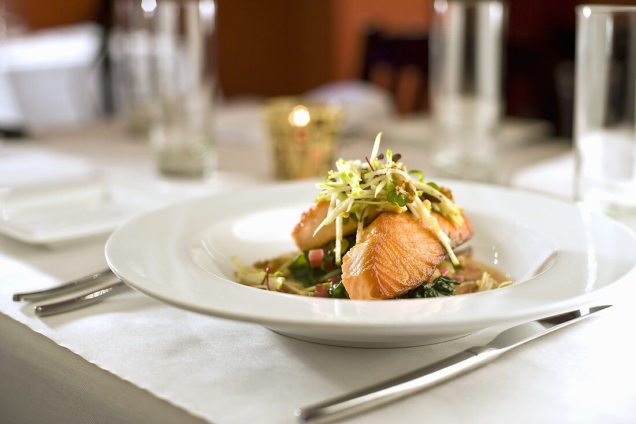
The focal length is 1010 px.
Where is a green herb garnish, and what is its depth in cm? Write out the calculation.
Location: (433, 288)
Edges: (400, 297), (458, 282)
Apparent span = sqrt((458 - 400)^2 + (297 - 282)^2) = 60 px
Real span: about 3.7 cm
Depth = focal length * real span / apparent span = 1010 * 3.7 / 60 = 62.3 cm
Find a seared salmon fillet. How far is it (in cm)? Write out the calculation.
Location: (396, 255)
Edges: (342, 281), (468, 220)
Apparent span = sqrt((468 - 342)^2 + (281 - 220)^2) = 140 px
Real span: about 8.4 cm
Depth = focal length * real span / apparent span = 1010 * 8.4 / 140 = 60.6 cm
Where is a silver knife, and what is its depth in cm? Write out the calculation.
Location: (439, 368)
Edges: (299, 419), (609, 304)
Apparent span = sqrt((609 - 299)^2 + (419 - 304)^2) = 331 px
Real span: about 17.3 cm
Depth = focal length * real span / apparent span = 1010 * 17.3 / 331 = 52.8 cm
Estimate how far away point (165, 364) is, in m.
0.564
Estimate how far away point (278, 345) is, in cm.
58.2
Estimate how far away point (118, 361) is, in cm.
57.0
